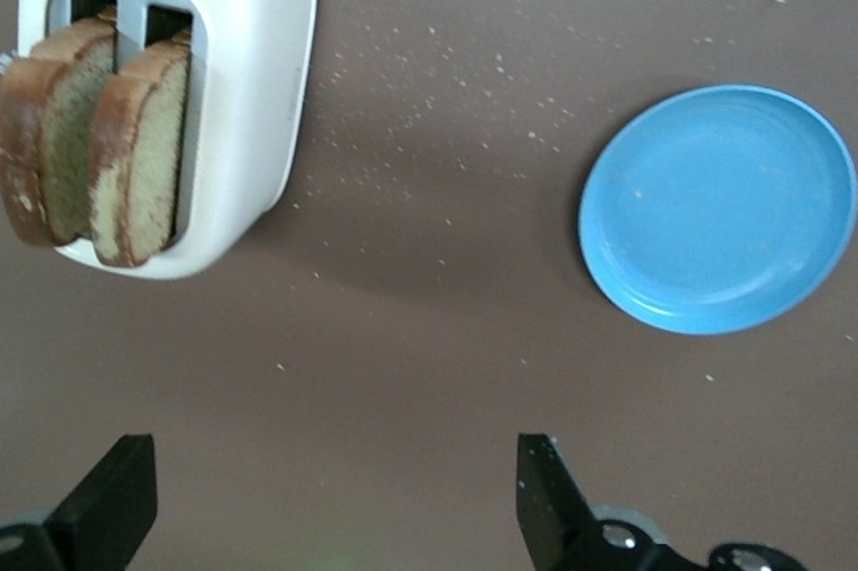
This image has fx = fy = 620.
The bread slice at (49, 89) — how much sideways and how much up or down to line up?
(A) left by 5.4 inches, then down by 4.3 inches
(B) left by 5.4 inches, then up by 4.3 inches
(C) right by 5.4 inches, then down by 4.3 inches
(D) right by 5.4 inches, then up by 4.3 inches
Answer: (B)
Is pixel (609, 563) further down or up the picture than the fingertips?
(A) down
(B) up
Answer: (A)
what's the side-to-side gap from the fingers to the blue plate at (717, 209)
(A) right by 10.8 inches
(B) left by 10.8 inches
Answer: (A)
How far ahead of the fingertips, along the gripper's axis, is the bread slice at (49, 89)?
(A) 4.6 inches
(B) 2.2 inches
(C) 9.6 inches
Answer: (A)
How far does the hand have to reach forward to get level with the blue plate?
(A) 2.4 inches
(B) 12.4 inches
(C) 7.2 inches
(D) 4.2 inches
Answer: (B)
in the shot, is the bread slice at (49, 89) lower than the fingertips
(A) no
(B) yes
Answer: (A)
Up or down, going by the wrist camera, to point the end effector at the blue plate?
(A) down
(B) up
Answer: (B)
